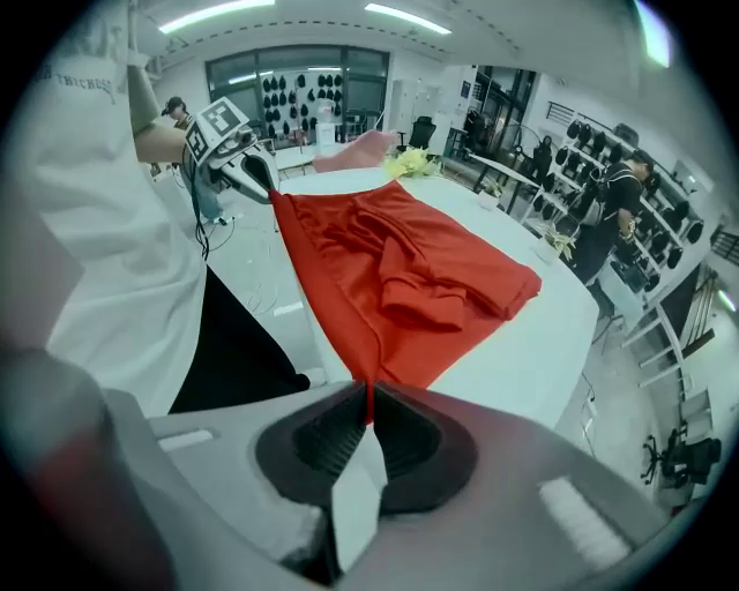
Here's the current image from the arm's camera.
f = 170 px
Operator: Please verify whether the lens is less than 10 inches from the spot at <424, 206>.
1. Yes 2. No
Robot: 2. No
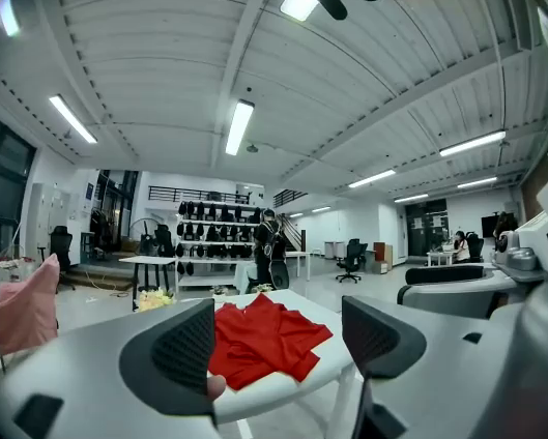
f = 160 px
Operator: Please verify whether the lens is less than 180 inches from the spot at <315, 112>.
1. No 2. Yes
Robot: 2. Yes
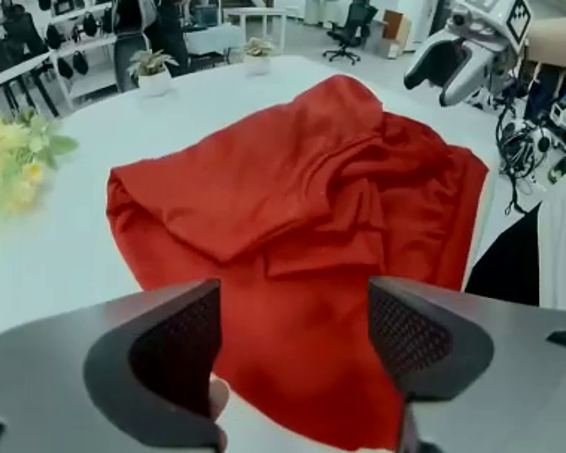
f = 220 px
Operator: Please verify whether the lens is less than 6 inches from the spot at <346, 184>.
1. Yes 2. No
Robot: 2. No
